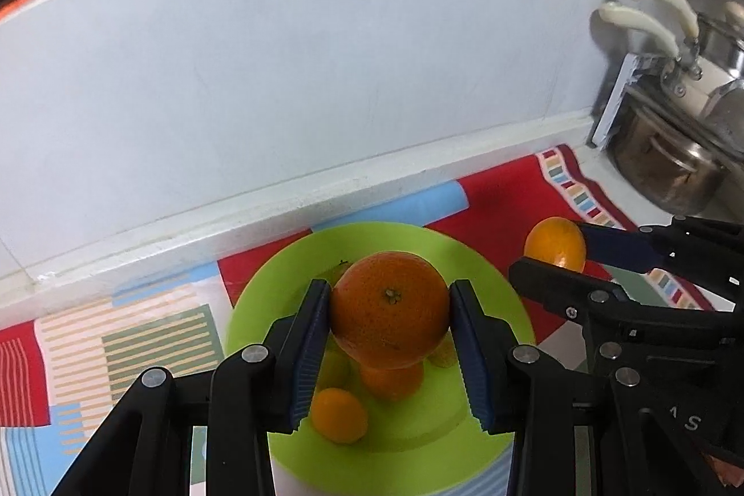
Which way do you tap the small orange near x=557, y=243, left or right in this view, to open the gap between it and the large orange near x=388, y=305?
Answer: right
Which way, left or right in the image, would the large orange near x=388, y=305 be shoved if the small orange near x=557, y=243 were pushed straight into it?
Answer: left
